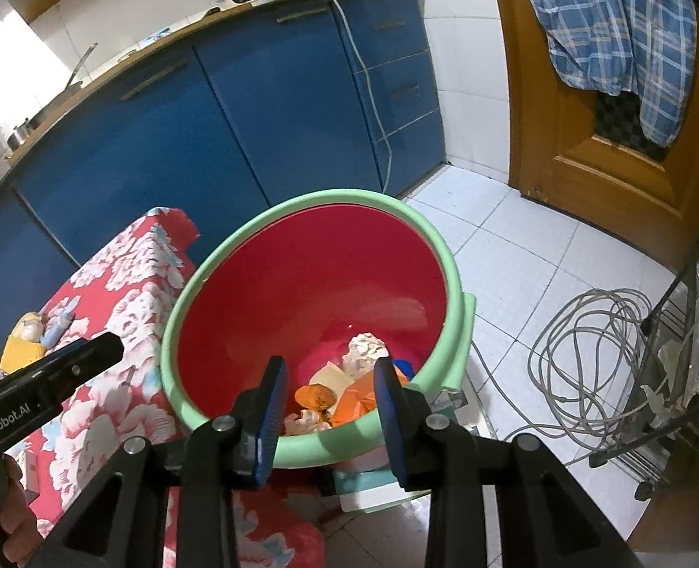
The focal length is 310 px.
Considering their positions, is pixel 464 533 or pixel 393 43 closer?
pixel 464 533

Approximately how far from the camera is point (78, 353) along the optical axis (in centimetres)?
10.9

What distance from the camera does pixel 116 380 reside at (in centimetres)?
19.3

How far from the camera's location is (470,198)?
1.040 m

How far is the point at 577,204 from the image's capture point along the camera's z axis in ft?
2.590

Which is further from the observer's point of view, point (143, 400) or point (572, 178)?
point (572, 178)

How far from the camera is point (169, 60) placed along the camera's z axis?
0.411 meters

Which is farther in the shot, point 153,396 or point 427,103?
point 427,103

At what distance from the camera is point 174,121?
0.493 meters

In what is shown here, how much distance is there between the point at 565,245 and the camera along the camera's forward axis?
0.802m

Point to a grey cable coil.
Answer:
(594,355)

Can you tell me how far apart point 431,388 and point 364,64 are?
2.883ft

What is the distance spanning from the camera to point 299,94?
0.650 m

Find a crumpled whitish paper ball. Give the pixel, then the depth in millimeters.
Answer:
[364, 350], 411 millimeters

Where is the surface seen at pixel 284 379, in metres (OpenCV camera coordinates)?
(-0.023, 0.034, 0.105)

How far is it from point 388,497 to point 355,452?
250 mm

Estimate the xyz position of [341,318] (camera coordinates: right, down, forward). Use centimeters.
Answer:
(-1.1, 4.8, 41.8)

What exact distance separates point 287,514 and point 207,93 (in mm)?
721

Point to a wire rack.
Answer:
[684,355]

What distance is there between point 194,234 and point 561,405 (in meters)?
0.851

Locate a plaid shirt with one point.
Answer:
[619, 26]
